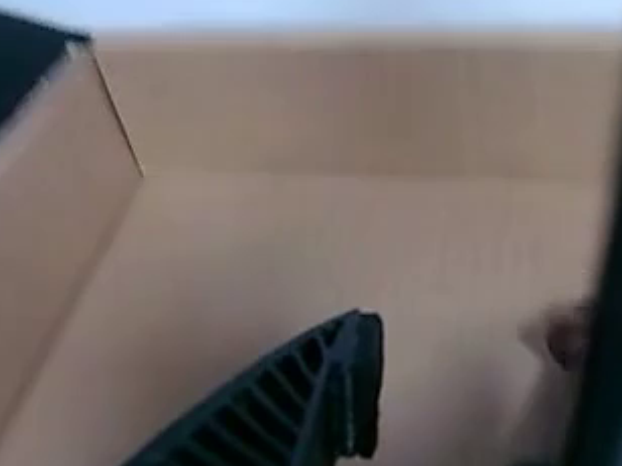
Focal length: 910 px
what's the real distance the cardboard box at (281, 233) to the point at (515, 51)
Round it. About 3 in.
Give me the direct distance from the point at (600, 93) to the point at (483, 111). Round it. About 1 in.
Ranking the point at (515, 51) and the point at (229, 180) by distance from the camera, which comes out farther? The point at (229, 180).
